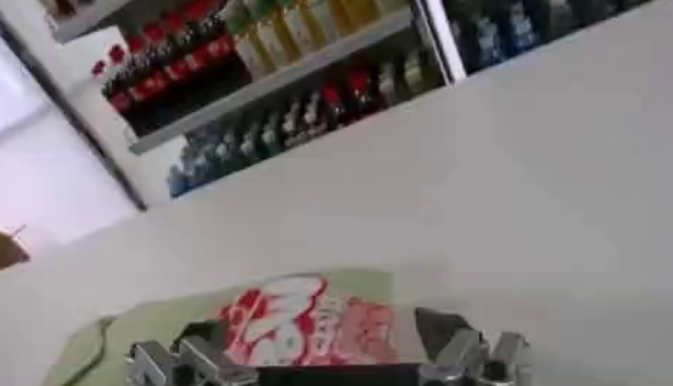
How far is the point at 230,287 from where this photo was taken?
1.250 feet

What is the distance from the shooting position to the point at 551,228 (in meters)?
0.276

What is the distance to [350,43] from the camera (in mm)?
1168

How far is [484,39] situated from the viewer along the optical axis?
118.9 cm

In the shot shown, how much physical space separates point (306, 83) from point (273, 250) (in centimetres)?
113.9

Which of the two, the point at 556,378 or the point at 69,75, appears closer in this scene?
the point at 556,378

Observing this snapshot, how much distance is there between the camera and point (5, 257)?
240.7cm

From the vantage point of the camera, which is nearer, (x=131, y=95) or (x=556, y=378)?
(x=556, y=378)

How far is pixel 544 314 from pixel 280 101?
136.5cm

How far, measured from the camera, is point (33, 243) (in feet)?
8.277

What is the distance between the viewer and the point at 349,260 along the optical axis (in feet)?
1.111

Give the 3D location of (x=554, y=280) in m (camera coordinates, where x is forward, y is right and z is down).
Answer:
(0.246, 0.111, 0.045)

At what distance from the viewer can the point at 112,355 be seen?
1.181 feet

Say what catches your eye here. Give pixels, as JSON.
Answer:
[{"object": "shirt", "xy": [121, 366]}]

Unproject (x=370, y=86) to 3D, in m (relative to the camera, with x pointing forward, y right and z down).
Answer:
(1.255, 0.086, -0.272)

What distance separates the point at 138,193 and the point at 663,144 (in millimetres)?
2299

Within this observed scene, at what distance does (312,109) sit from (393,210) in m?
1.011

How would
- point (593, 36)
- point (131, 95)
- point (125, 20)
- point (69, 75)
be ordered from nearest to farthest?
1. point (593, 36)
2. point (131, 95)
3. point (125, 20)
4. point (69, 75)
